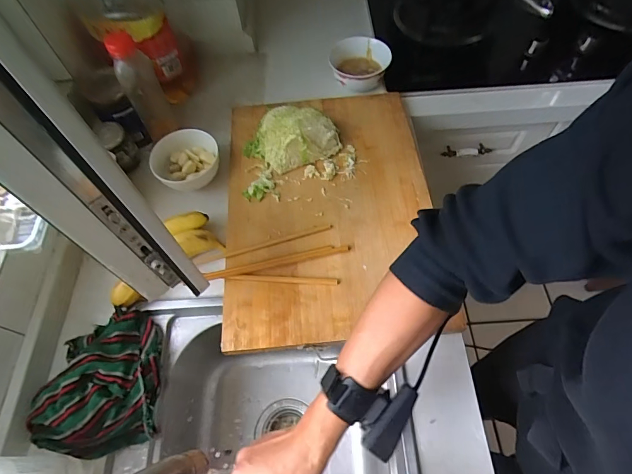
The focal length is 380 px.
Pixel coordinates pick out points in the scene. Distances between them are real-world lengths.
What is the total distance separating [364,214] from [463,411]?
31.1 cm

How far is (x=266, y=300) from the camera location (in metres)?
0.548

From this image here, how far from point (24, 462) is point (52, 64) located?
0.590 metres

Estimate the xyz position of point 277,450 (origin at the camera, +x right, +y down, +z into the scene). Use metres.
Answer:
(-0.035, 0.198, 0.352)

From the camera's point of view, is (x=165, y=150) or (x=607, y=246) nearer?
(x=607, y=246)

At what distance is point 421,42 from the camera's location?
85.0 cm

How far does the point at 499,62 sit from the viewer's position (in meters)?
0.870

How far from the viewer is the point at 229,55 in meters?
0.865

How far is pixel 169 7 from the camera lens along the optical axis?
76.9cm

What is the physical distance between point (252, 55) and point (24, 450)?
2.687ft

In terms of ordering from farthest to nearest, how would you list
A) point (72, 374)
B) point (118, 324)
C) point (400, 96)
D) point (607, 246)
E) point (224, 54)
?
point (224, 54), point (400, 96), point (118, 324), point (72, 374), point (607, 246)

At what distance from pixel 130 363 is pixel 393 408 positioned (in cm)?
35.6

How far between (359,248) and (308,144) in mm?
201

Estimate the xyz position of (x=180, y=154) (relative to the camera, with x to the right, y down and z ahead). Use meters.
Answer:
(-0.245, -0.150, 0.688)

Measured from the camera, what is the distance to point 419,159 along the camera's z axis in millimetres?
652

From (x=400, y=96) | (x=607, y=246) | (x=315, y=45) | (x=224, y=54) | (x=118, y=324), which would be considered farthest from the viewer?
(x=315, y=45)

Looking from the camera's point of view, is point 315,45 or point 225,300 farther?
point 315,45

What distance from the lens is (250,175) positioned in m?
0.668

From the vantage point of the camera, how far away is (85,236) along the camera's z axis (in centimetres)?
29.7

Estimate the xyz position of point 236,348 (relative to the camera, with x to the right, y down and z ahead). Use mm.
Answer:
(-108, 151, 513)

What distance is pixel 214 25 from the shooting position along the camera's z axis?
0.805 metres

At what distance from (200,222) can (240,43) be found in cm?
46.5

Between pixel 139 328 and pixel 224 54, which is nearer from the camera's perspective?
pixel 139 328
